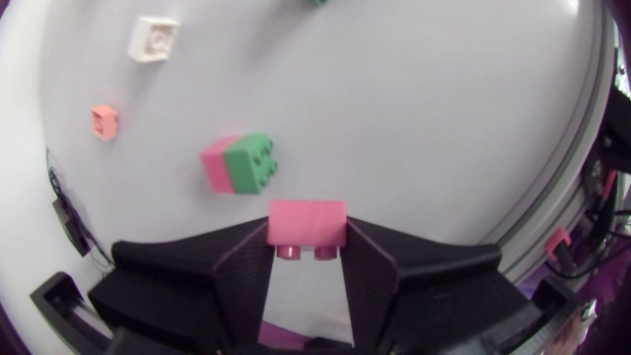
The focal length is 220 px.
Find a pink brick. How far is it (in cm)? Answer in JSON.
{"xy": [308, 222], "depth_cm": 8.9}
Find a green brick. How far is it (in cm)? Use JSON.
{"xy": [250, 164], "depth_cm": 12.8}
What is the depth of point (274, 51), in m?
0.129
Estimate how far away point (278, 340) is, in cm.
33.7
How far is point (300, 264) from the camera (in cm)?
20.7
